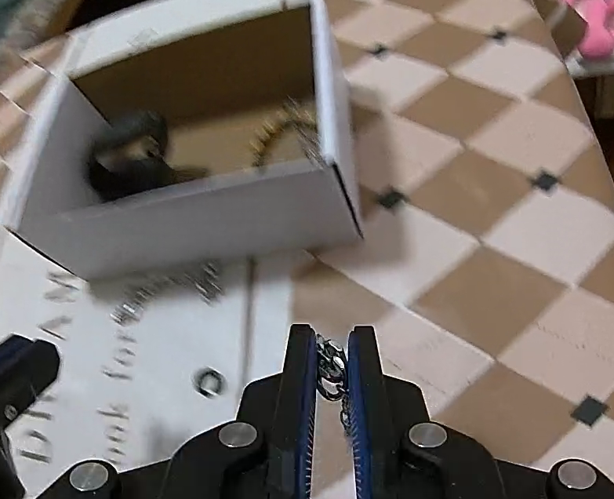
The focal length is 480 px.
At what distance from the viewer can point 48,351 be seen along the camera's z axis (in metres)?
0.170

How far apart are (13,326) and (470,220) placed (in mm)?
301

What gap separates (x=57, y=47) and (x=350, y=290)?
444mm

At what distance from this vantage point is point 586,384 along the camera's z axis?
0.184 m

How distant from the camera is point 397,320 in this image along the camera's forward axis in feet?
0.738

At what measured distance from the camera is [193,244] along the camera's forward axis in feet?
0.807

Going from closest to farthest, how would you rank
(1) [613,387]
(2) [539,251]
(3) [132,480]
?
(3) [132,480] < (1) [613,387] < (2) [539,251]

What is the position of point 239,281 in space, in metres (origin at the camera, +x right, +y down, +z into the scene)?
(-0.036, 0.017, 0.259)

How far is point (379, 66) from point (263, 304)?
0.174 metres

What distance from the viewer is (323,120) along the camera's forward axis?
0.197m

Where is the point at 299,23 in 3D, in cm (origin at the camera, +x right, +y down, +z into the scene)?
(-0.5, -12.9, 25.8)

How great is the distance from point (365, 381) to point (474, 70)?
0.251m

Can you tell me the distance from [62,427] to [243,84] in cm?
24.3

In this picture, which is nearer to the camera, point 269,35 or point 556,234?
point 556,234

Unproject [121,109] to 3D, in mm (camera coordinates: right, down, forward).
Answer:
(-131, -96, 312)

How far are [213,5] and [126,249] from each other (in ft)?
0.869

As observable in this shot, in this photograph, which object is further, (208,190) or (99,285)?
(99,285)

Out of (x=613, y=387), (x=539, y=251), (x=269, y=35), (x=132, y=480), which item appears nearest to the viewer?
(x=132, y=480)

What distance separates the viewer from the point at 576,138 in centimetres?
23.8

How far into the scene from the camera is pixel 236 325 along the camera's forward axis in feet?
0.810

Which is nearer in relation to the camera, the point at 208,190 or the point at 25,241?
the point at 208,190

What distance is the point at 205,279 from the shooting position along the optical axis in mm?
264

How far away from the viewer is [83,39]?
441 mm
